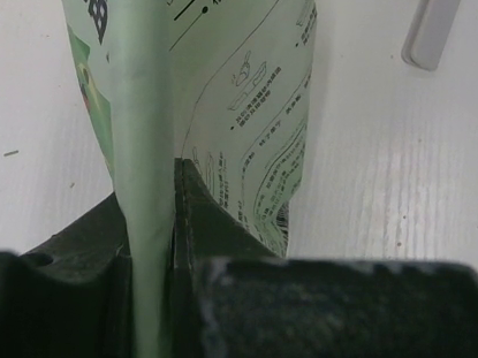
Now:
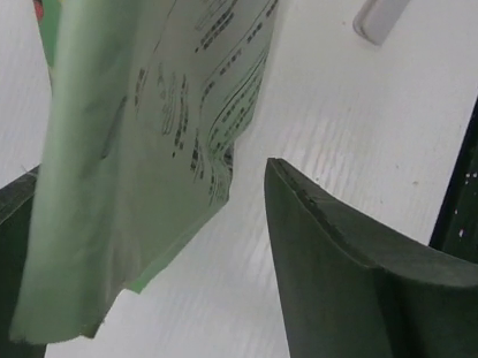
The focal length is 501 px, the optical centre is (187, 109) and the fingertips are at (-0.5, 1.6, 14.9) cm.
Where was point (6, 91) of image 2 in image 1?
[88, 193]
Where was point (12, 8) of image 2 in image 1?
[78, 116]
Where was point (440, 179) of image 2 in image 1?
out of view
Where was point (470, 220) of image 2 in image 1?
out of view
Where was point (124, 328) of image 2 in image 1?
out of view
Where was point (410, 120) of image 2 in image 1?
out of view
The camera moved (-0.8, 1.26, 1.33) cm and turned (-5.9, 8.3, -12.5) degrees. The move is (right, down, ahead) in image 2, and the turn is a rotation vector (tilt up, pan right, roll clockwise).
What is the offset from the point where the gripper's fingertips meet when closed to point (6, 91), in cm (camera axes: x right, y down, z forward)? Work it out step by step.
Match in image 1: (88, 193)
Lens distortion: small
With the camera's turn undone = (88, 193) rotated by (5.9, -8.3, 12.5) degrees = (1, 111)
Shift in y = 111 - 91 = 20 px
Pixels from centre = 111 - 109 = 2 px
Depth = (focal length · move down - pixels from centre · move ahead) / shift = (501 · 1.26 - 2 · 1.33) / 20 = (631.26 - 2.66) / 20 = 628.6 / 20 = 31.4 cm
Right of the camera = (x - centre x) · depth / focal length = (6 - 187) · 31.4 / 501 = -11.3 cm
Down from the camera = (y - centre y) · depth / focal length = (91 - 109) · 31.4 / 501 = -1.1 cm
From the fingertips = (right, down, depth) - fingertips = (-11.3, -1.1, 31.4) - (-0.5, 1.6, 14.9) = (-10.8, -2.7, 16.5) cm
Between the fingers? no
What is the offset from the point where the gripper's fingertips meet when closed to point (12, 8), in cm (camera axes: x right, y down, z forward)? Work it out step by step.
Match in image 1: (78, 116)
Lens distortion: small
With the camera's turn undone = (78, 116) rotated by (5.9, -8.3, 12.5) degrees = (5, 31)
Shift in y = 31 - 8 = 23 px
Pixels from centre = 31 - 109 = -78 px
Depth = (focal length · move down - pixels from centre · move ahead) / shift = (501 · 1.26 - (-78) · 1.33) / 23 = (631.26 - (-103.74)) / 23 = 735 / 23 = 32.0 cm
Right of the camera = (x - centre x) · depth / focal length = (12 - 187) · 32.0 / 501 = -11.2 cm
Down from the camera = (y - centre y) · depth / focal length = (8 - 109) · 32.0 / 501 = -6.5 cm
From the fingertips = (right, down, depth) - fingertips = (-11.2, -6.5, 32.0) - (-0.5, 1.6, 14.9) = (-10.7, -8.1, 17.1) cm
Between the fingers? no
